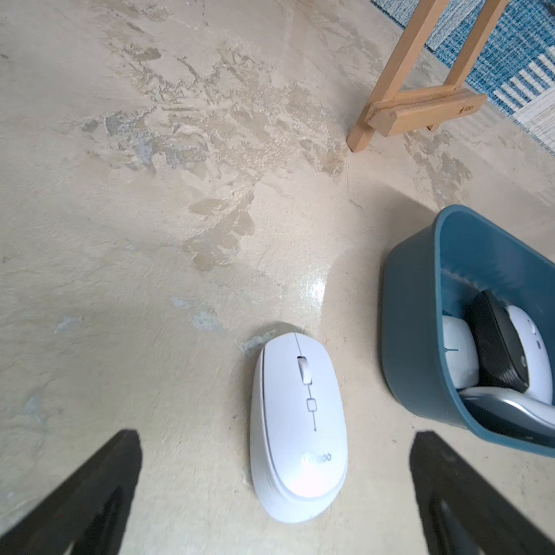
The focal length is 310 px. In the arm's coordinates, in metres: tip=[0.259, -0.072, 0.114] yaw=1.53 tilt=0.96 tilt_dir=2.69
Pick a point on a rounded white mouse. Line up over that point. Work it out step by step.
Rounded white mouse: at (545, 376)
Spot straight below the gripper: (195, 426)
Offset right in the picture ~ 0.336 m
Offset up in the picture ~ 0.033 m
Picture right, in the arm's axes = (cos(yaw), sin(yaw)) = (cos(1.53), sin(1.53)) = (0.041, 0.999)
Picture up, in the arm's axes = (-sin(yaw), cos(yaw)) = (-0.999, 0.041)
Move = offset right * picture right + offset up * picture up = 0.336 * (0.041, 0.999) + 0.033 * (-0.999, 0.041) = (-0.019, 0.337) m
New position = tip + move = (0.259, -0.072) + (-0.019, 0.337) = (0.240, 0.265) m
Distance to move = sqrt((-0.019)**2 + 0.337**2) = 0.338 m
Lined up already (within 0.02 m)? 0.338 >= 0.02, so no
